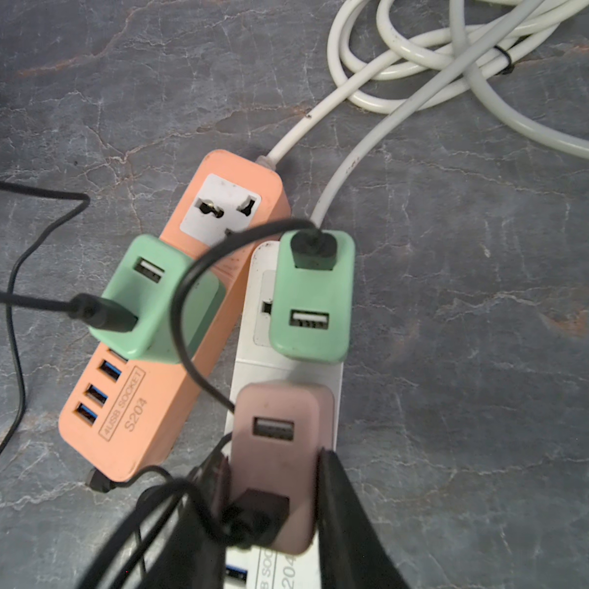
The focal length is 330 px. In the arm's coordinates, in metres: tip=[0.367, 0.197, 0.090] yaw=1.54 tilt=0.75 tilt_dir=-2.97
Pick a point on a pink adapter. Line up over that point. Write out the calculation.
Pink adapter: pixel (278, 417)
Where the gripper would land: (269, 474)
Gap right in the picture ~ 0.004 m
Gap up in the picture ~ 0.015 m
Picture right, in the arm's axes = (cos(yaw), sin(yaw)) = (cos(1.54), sin(1.54)) = (0.031, 1.000)
Picture up, in the arm's axes = (-sin(yaw), cos(yaw)) = (-1.000, 0.031)
Move = gap right * picture right + gap up * picture up = 0.004 * (0.031, 1.000) + 0.015 * (-1.000, 0.031) = (-0.015, 0.004) m
New position = tip + move = (0.367, 0.197) + (-0.015, 0.004) = (0.352, 0.201) m
Length of the move = sqrt((-0.015)**2 + 0.004**2) = 0.016 m
Lined up to begin with (within 0.02 m)? 0.016 < 0.02, so yes
